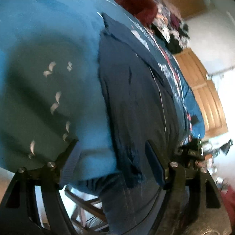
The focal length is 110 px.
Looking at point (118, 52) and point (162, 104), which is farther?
point (162, 104)

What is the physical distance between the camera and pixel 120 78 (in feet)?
0.556

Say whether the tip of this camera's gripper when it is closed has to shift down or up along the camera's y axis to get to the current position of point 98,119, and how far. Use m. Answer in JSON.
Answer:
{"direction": "up", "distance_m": 0.029}

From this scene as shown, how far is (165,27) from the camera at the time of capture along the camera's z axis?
41.30 inches

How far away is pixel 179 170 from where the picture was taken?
6.4 cm

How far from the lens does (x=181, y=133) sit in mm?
427

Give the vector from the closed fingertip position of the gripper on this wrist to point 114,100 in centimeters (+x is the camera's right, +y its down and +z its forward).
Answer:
(0.1, -5.3, 1.3)

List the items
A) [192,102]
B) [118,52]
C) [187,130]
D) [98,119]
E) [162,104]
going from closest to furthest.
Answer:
[98,119]
[118,52]
[162,104]
[187,130]
[192,102]

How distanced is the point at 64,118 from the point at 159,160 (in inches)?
3.54

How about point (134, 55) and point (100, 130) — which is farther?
point (134, 55)

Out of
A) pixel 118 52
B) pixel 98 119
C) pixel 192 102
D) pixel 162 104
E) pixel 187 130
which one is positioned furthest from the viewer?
pixel 192 102

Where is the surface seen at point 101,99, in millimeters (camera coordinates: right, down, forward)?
(-19, -21, 133)

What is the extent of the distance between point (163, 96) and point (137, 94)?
0.175 metres

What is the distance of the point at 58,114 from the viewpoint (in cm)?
9.0

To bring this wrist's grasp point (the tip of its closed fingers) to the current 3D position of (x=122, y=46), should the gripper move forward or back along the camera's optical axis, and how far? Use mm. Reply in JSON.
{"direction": "forward", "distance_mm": 82}

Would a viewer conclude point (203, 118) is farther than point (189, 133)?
Yes

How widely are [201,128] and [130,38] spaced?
2.977 ft

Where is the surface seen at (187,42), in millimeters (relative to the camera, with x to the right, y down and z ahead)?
(1085, -1120, 1129)

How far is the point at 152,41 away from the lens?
2.462 ft

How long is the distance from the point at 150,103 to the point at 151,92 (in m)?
0.038

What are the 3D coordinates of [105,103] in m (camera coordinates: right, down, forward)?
(-0.015, -0.018, 0.136)

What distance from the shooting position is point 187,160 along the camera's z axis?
0.322m

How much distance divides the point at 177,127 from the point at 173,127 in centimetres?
4.2

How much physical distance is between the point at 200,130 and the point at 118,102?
939 mm

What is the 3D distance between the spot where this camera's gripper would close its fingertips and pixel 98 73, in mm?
95

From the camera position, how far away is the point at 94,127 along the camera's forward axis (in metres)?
0.118

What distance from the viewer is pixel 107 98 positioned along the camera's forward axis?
13.9 centimetres
